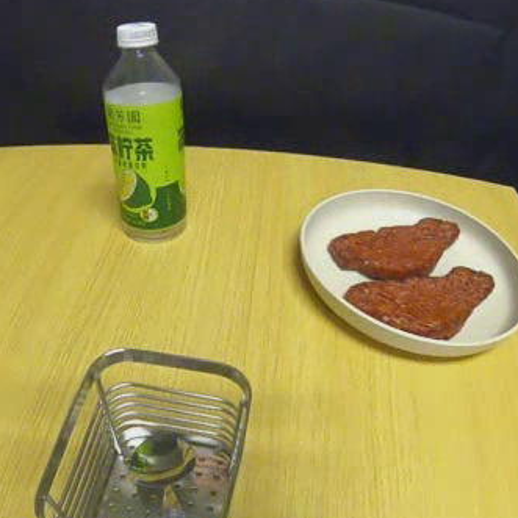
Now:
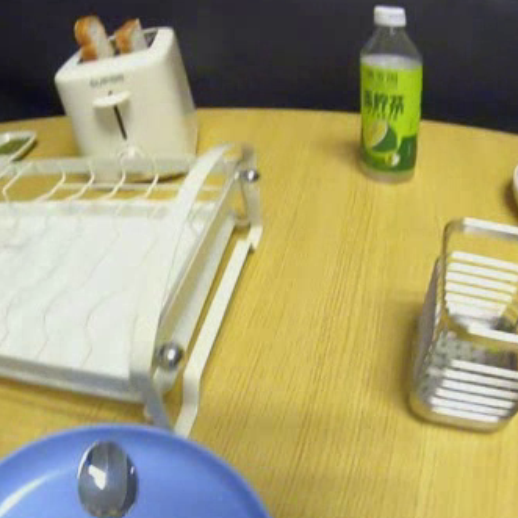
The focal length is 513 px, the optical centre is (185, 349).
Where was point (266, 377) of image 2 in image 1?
out of view
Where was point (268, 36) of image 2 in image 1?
[59, 60]
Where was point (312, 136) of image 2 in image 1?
[84, 182]
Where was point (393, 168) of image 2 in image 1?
[153, 224]
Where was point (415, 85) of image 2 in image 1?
[170, 122]
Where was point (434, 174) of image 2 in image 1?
[210, 224]
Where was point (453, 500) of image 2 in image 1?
out of view
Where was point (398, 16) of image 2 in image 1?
[146, 34]
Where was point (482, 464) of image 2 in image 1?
out of view
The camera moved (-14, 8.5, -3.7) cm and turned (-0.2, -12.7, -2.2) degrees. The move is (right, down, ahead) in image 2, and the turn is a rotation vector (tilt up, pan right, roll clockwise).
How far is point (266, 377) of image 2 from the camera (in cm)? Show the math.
In image 1: out of view, so can't triangulate
Depth ≈ 33.8 cm
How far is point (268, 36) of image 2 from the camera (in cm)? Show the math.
In image 1: (59, 60)
Lens distortion: too large to triangulate
Depth ≈ 59.8 cm
